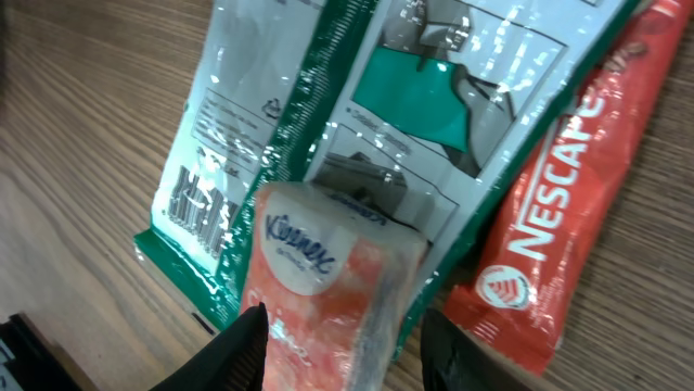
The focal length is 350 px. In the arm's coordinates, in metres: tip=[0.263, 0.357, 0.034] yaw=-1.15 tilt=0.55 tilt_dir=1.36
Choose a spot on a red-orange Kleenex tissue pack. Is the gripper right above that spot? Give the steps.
Red-orange Kleenex tissue pack: pixel (324, 293)
Where the gripper would land: (349, 317)
Offset right in the image ≈ -0.008 m
Offset up in the image ≈ 0.005 m
Image right, in the arm's axes = (cos(yaw), sin(yaw)) = (cos(-1.15), sin(-1.15)) = (0.408, -0.913)
Image up, in the arm's axes = (-sin(yaw), cos(yaw)) = (0.913, 0.408)
Move = offset right · image right + offset up · image up = -0.008 · (0.408, -0.913) + 0.005 · (0.913, 0.408) = (0.001, 0.009) m
Target = tip + move = (0.263, 0.357) + (0.001, 0.009) = (0.264, 0.366) m
Length of the move = √(0.001² + 0.009²) = 0.009 m
Lined up (within 0.02 m)? 0.009 < 0.02, so yes
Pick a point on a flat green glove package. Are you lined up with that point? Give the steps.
Flat green glove package: pixel (324, 109)
Where the gripper would land: (349, 317)
Offset right in the image ≈ -0.023 m
Offset up in the image ≈ 0.061 m
Image right, in the arm's axes = (cos(yaw), sin(yaw)) = (cos(-1.15), sin(-1.15)) = (0.408, -0.913)
Image up, in the arm's axes = (-sin(yaw), cos(yaw)) = (0.913, 0.408)
Move = offset right · image right + offset up · image up = -0.023 · (0.408, -0.913) + 0.061 · (0.913, 0.408) = (0.046, 0.046) m
Target = tip + move = (0.263, 0.357) + (0.046, 0.046) = (0.309, 0.403) m
Length of the move = √(0.046² + 0.046²) = 0.065 m
Lined up (within 0.02 m)? 0.065 ≥ 0.02, so no
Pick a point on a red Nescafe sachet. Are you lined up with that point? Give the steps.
Red Nescafe sachet: pixel (542, 239)
Where the gripper would land: (349, 317)
Offset right in the image ≈ 0.047 m
Offset up in the image ≈ 0.022 m
Image right, in the arm's axes = (cos(yaw), sin(yaw)) = (cos(-1.15), sin(-1.15)) = (0.408, -0.913)
Image up, in the arm's axes = (-sin(yaw), cos(yaw)) = (0.913, 0.408)
Move = offset right · image right + offset up · image up = 0.047 · (0.408, -0.913) + 0.022 · (0.913, 0.408) = (0.039, -0.034) m
Target = tip + move = (0.263, 0.357) + (0.039, -0.034) = (0.302, 0.323) m
Length of the move = √(0.039² + (-0.034)²) = 0.052 m
Lined up (within 0.02 m)? 0.052 ≥ 0.02, so no
